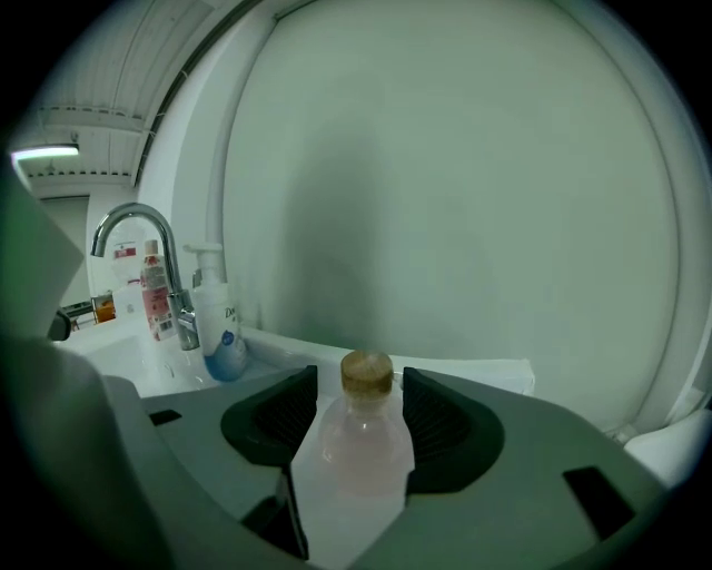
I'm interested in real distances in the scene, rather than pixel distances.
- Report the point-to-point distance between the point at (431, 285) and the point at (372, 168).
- around 235 millimeters
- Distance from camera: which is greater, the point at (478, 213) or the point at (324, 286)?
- the point at (324, 286)
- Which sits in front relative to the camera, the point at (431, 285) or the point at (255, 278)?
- the point at (431, 285)
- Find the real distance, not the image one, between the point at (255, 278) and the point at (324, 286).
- around 207 millimeters
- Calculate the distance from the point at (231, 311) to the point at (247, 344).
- around 70 millimeters
